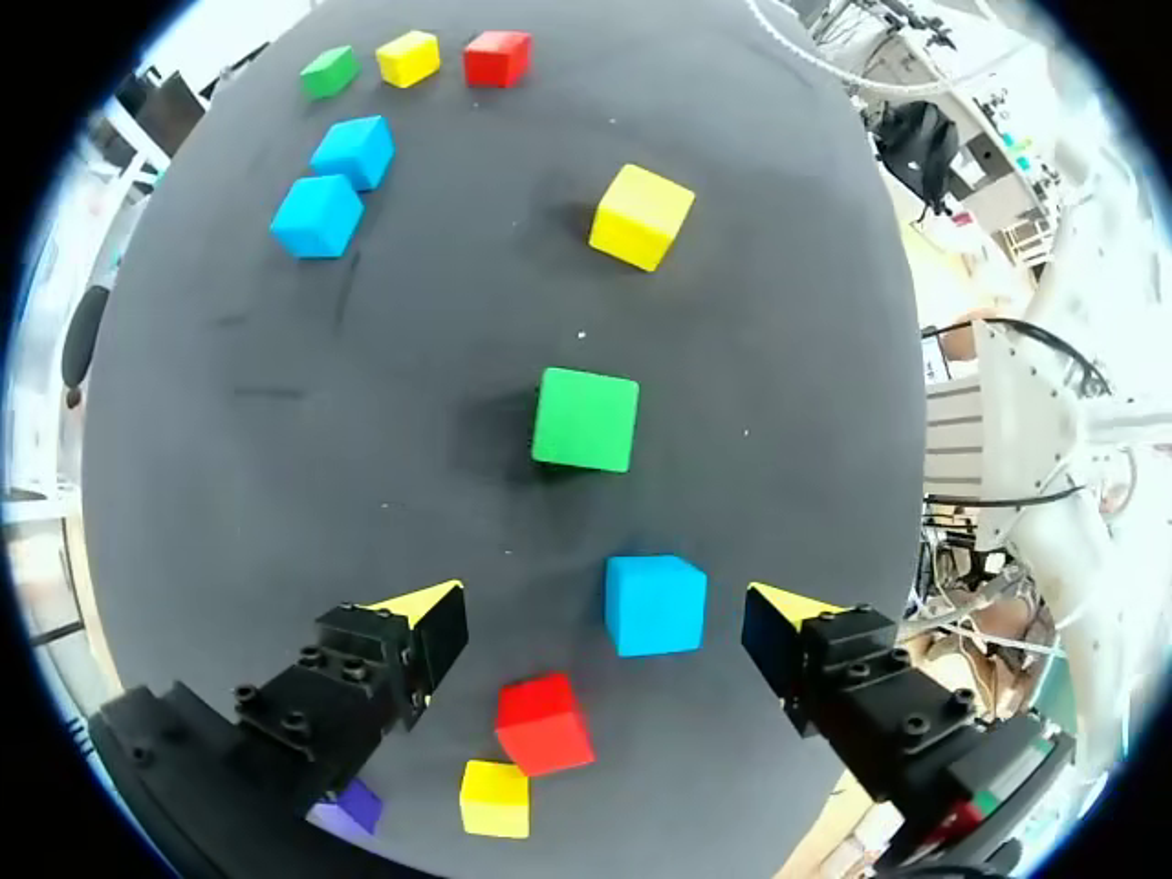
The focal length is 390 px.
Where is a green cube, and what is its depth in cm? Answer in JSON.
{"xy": [586, 420], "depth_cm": 11.9}
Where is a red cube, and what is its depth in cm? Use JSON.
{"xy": [544, 722], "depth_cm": 11.2}
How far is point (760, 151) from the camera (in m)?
0.173
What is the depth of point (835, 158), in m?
0.187
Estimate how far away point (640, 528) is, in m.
0.151
